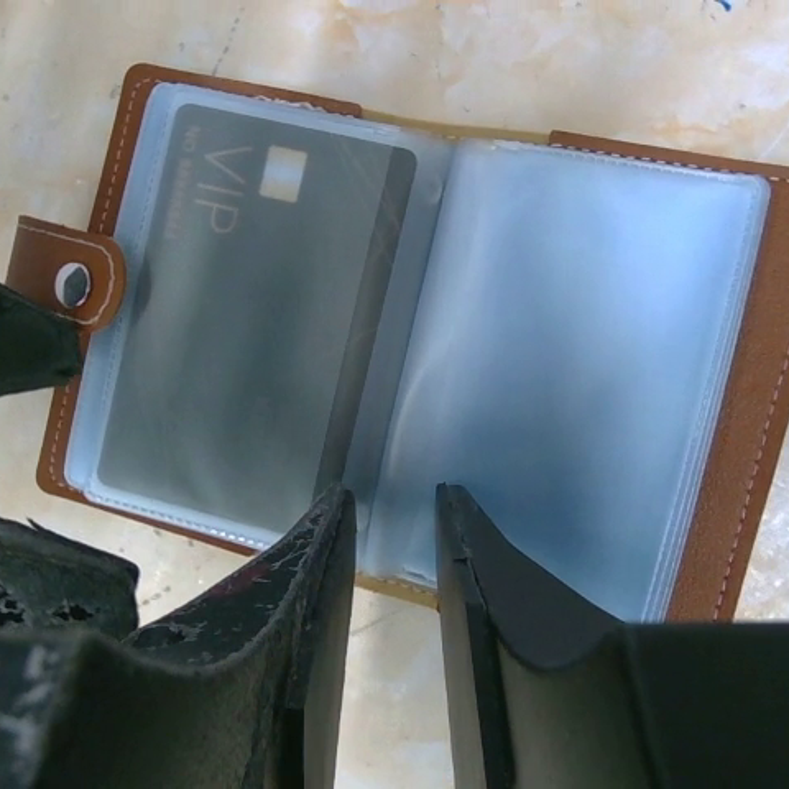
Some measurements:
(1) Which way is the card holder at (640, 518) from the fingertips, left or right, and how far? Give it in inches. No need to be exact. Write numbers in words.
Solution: Right by two inches
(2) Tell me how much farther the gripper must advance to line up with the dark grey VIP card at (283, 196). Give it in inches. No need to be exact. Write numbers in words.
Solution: Two inches
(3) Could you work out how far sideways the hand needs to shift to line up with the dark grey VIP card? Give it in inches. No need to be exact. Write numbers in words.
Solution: Left by one inch
